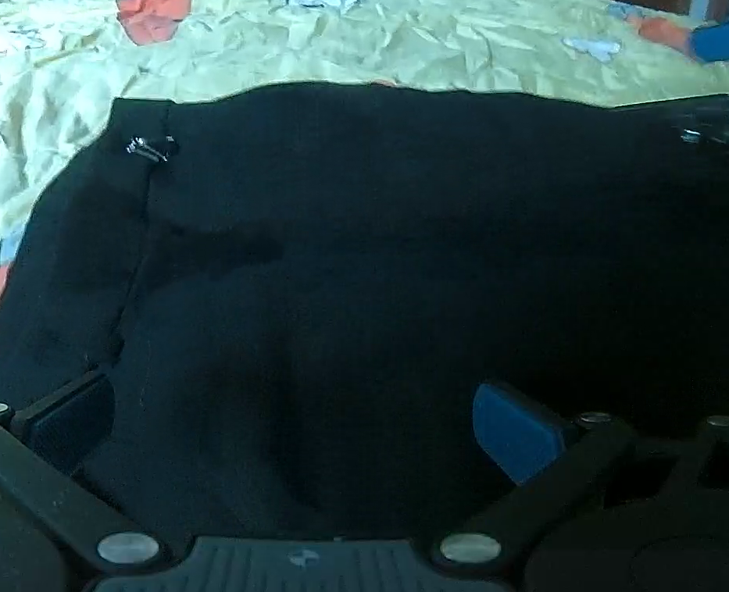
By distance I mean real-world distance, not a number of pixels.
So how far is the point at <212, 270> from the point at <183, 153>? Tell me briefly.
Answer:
Around 9.5 cm.
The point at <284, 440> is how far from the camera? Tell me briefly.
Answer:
The point at <284, 440> sits about 18.8 cm away.
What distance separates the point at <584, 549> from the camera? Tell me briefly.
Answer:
It's about 6.2 cm away.
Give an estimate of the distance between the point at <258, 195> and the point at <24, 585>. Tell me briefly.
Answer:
Around 23.7 cm, point to point.
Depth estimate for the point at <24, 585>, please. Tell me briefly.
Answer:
Somewhere near 4.9 cm.
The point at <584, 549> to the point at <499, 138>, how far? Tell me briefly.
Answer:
Best guess: 27.3 cm.
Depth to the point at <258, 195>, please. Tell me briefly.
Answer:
Depth: 27.1 cm.
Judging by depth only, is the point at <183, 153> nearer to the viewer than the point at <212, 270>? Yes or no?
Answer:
no
